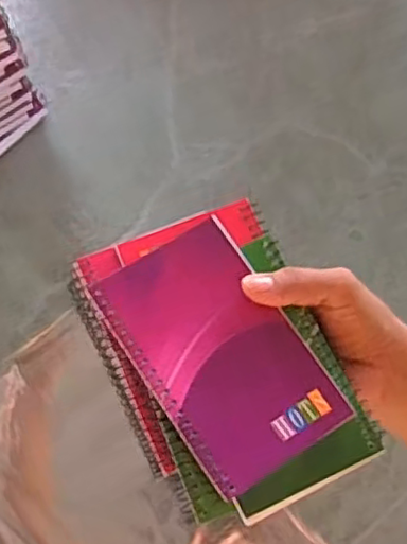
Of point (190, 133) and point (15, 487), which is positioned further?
point (190, 133)

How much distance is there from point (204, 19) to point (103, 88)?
99 millimetres

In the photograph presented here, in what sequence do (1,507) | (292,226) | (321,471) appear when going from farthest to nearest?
(292,226), (1,507), (321,471)

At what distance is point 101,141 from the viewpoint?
545mm

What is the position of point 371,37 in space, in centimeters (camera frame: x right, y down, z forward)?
(13.4, -18.6, 58.1)

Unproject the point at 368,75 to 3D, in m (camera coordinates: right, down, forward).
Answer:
(0.131, -0.154, 0.573)

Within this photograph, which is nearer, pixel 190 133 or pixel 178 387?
pixel 178 387

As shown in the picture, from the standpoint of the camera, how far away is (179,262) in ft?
1.212

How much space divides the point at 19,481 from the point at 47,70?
0.319 metres

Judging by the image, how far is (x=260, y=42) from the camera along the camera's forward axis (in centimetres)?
57.6

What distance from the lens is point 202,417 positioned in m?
0.343

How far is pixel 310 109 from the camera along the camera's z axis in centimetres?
56.2

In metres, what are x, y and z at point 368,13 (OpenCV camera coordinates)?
(0.132, -0.206, 0.586)

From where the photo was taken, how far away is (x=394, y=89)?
0.568 m

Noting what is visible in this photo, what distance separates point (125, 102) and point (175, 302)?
0.245 m

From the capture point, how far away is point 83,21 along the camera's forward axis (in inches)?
22.72

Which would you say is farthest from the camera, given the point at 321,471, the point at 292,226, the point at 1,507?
the point at 292,226

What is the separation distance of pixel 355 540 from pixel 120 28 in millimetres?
427

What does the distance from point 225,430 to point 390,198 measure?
0.906 feet

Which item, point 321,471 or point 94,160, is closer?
point 321,471

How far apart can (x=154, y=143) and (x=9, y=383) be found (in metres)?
0.211

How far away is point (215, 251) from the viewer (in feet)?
1.224

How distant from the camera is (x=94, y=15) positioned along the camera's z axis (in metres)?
0.578
